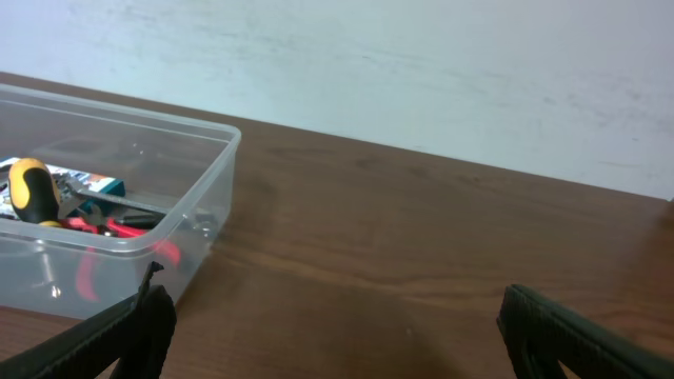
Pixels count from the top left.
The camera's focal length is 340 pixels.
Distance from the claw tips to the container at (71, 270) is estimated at 19 centimetres.
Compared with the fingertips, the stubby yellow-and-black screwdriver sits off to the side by 24 centimetres left.
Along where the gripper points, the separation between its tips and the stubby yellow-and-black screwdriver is 17 centimetres.
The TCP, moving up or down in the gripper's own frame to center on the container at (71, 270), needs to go 6 centimetres down.
